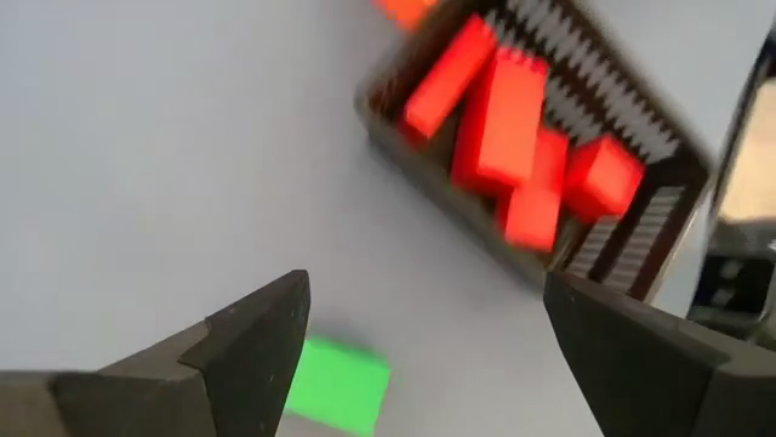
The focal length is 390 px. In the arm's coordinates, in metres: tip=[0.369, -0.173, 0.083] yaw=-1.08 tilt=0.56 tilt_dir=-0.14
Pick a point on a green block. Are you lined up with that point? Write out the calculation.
Green block: at (341, 376)
Spot straight below the gripper: (349, 278)
Error right in the picture ≈ -0.008 m
Error up in the picture ≈ -0.041 m
Picture right, in the arm's axes = (cos(yaw), sin(yaw)) = (cos(-1.08), sin(-1.08)) = (0.471, -0.882)
Picture up, in the arm's axes = (-sin(yaw), cos(yaw)) = (0.882, 0.471)
Move = error right * picture right + error up * picture up = -0.008 * (0.471, -0.882) + (-0.041) * (0.882, 0.471) = (-0.040, -0.012) m
Target = tip + move = (0.369, -0.173) + (-0.040, -0.012) = (0.329, -0.185) m
Length of the move = sqrt((-0.040)^2 + (-0.012)^2) = 0.042 m
Lined up (within 0.02 m)? 0.042 >= 0.02, so no
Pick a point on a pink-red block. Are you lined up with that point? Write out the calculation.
Pink-red block: at (604, 174)
Spot straight below the gripper: (349, 278)
Error right in the picture ≈ 0.127 m
Error up in the picture ≈ 0.052 m
Picture right, in the arm's axes = (cos(yaw), sin(yaw)) = (cos(-1.08), sin(-1.08)) = (0.471, -0.882)
Picture up, in the arm's axes = (-sin(yaw), cos(yaw)) = (0.882, 0.471)
Move = error right * picture right + error up * picture up = 0.127 * (0.471, -0.882) + 0.052 * (0.882, 0.471) = (0.106, -0.088) m
Target = tip + move = (0.369, -0.173) + (0.106, -0.088) = (0.475, -0.261) m
Length of the move = sqrt(0.106^2 + (-0.088)^2) = 0.138 m
Lined up (within 0.02 m)? 0.138 >= 0.02, so no
